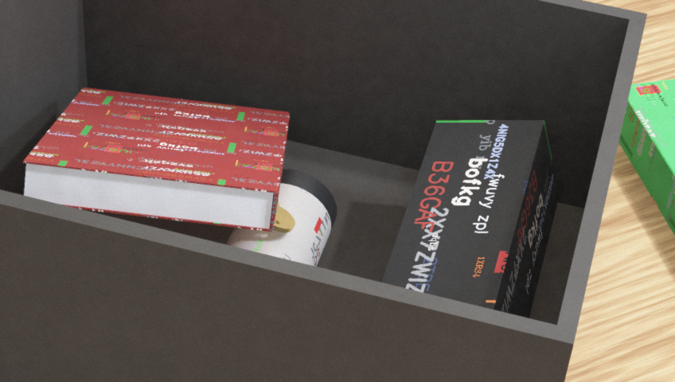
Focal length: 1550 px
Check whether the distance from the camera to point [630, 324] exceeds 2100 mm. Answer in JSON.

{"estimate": false}

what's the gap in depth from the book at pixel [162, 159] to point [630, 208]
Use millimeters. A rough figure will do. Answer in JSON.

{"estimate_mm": 190}

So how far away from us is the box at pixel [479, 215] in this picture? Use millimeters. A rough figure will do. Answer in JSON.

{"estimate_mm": 960}

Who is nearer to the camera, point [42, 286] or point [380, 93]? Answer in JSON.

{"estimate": "point [42, 286]"}

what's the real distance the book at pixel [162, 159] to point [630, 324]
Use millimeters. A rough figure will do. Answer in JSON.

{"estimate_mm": 334}

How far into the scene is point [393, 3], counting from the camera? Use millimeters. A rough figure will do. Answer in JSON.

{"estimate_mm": 1033}

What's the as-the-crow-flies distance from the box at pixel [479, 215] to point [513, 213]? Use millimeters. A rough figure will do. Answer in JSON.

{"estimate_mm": 22}

